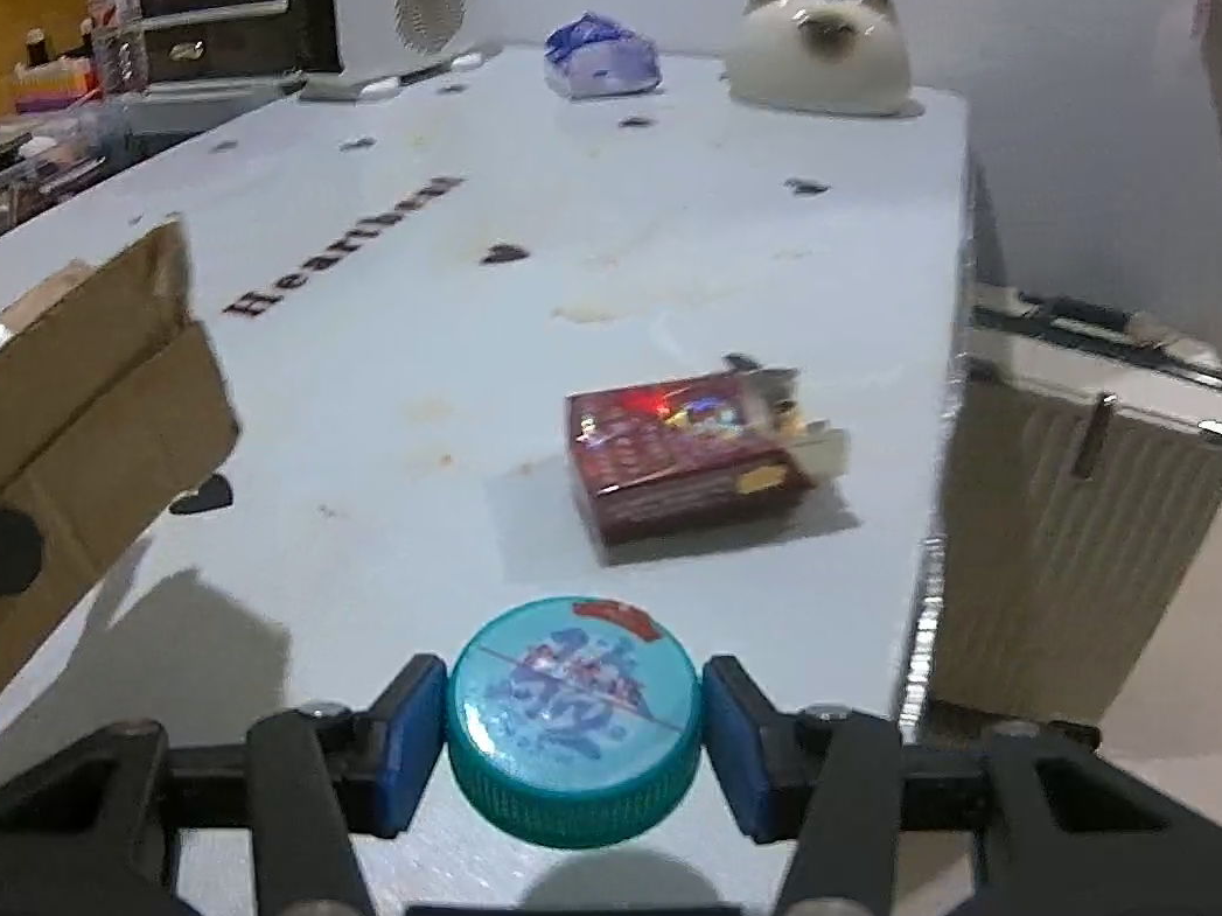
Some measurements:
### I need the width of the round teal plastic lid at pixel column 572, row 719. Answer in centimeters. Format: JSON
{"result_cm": 3.7}

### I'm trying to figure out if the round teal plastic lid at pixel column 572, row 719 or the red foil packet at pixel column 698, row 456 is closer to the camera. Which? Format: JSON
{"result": "round teal plastic lid"}

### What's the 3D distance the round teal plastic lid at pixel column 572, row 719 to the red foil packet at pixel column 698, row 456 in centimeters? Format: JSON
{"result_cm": 17.5}

